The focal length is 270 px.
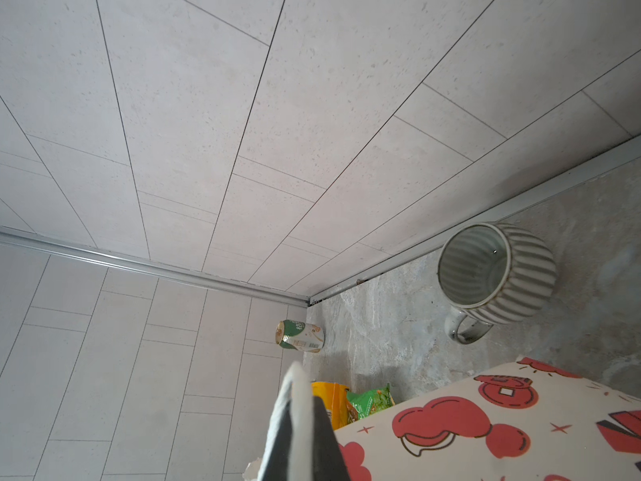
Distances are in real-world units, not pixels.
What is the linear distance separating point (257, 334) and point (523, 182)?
0.695 metres

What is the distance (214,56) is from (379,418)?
30.3cm

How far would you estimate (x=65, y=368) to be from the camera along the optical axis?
0.567 metres

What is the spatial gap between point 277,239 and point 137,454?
1.872ft

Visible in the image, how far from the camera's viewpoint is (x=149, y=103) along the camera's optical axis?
0.287m

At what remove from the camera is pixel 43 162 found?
37.6 centimetres

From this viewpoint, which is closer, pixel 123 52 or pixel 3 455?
pixel 123 52

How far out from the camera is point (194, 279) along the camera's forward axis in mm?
735

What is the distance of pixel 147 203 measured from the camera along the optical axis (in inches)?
17.91

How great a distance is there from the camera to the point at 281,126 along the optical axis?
0.306 metres

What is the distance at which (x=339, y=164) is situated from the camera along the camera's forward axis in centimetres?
35.5

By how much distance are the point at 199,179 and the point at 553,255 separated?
0.448 m

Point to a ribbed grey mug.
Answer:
[491,279]

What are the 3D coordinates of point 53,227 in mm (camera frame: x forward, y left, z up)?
(565, 591, 28)

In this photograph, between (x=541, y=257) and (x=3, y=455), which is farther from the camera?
(x=3, y=455)

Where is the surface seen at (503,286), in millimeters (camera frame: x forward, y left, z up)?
(260, -169, -41)

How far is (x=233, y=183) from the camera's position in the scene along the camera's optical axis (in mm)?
398

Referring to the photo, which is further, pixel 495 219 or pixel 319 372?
pixel 319 372
